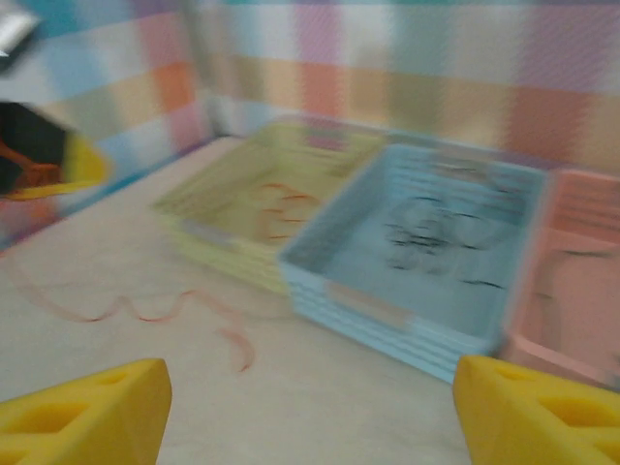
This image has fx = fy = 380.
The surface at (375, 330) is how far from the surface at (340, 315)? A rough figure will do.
4 centimeters.
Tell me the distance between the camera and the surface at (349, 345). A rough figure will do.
39 centimeters.
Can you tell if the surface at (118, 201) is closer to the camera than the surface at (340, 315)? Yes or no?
No.
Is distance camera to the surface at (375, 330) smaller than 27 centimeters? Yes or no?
No.
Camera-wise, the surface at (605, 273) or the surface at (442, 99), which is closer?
The surface at (605, 273).
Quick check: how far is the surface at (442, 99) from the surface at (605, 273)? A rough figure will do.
30 centimeters.
